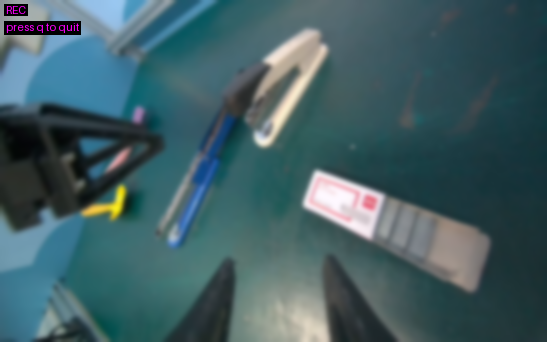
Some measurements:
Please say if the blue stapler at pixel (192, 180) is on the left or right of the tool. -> Hmm, left.
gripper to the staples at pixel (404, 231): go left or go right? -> Looks like right.
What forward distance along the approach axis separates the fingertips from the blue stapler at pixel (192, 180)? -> Estimated 18.8 cm.
